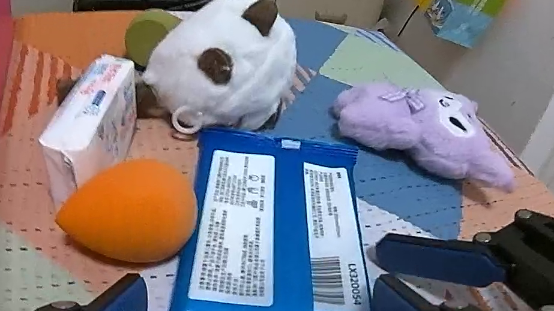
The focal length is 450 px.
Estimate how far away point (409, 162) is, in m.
0.267
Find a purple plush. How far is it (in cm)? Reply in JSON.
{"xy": [425, 137], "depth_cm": 24.3}
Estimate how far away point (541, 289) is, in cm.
13.6
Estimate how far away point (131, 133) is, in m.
0.229
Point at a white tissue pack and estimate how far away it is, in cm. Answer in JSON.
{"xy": [96, 126], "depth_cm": 17.2}
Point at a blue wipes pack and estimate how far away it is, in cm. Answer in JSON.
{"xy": [273, 238], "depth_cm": 18.0}
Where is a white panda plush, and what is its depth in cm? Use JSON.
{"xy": [227, 66], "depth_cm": 21.2}
